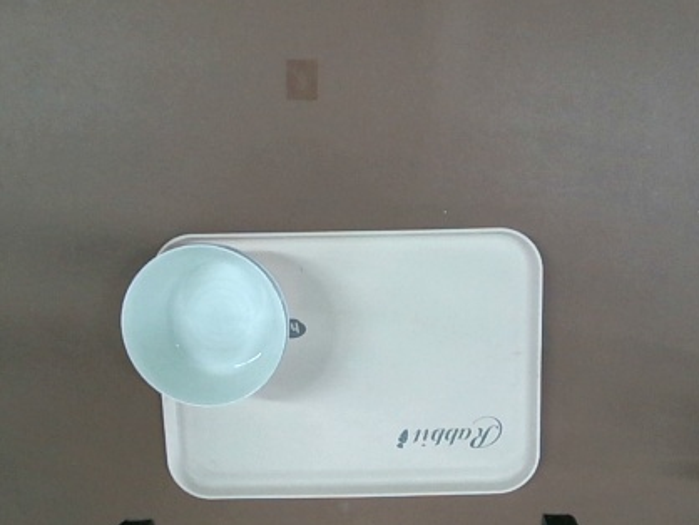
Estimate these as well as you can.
Where along the depth axis is the spot at pixel (669, 410), counting from the camera?
=> ~51.2 cm.
Estimate, in the real 3D scene, the distance from the spot at pixel (678, 52) to the spot at pixel (315, 79).
=> ~27.6 cm.
For this image, determine the depth of the spot at pixel (435, 321).
=> ~51.4 cm.
Does the spot at pixel (515, 35) lie beyond 20 cm of the camera?
=> Yes.
What distance is the spot at pixel (315, 79) from the camera at?
=> ~50.0 cm.
i need the depth for the spot at pixel (678, 52)
=> ~47.8 cm.
Range to the spot at pixel (306, 519)?
=> ~54.5 cm.
Checking: how far is the spot at pixel (484, 5) from my camera right now?
=> ~48.4 cm.
